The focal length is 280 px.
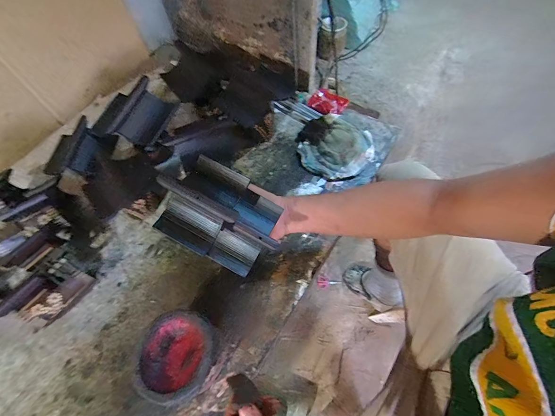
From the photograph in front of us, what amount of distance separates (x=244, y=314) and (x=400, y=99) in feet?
3.15

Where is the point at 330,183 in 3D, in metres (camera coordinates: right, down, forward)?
(0.113, -0.053, 0.598)

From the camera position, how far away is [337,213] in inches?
17.01

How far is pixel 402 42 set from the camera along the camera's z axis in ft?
3.88

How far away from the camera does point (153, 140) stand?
2.081 feet

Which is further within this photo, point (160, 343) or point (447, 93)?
point (447, 93)

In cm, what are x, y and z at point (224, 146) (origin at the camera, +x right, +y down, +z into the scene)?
(-12.0, -14.0, 64.1)

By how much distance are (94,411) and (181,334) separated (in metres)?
0.20

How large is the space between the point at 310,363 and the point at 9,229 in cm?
85.2

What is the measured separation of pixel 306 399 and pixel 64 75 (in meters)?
1.07

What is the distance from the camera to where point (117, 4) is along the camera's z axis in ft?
2.33

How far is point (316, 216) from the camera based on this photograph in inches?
17.40

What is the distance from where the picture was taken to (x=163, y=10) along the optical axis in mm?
790

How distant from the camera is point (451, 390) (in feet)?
1.34

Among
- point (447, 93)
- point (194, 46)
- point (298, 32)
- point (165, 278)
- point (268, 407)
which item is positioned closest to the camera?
point (268, 407)

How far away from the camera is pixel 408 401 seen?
0.43m

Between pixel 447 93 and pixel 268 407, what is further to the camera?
pixel 447 93

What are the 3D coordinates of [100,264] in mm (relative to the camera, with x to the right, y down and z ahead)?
(-341, 110, 544)

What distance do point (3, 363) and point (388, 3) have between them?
66.67 inches

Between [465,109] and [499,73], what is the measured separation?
0.28 m

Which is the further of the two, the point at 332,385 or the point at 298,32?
the point at 332,385

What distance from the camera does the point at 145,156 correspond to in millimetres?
624

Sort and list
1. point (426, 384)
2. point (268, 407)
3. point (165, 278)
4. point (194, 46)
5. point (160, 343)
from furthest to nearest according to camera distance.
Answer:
point (194, 46), point (165, 278), point (426, 384), point (160, 343), point (268, 407)
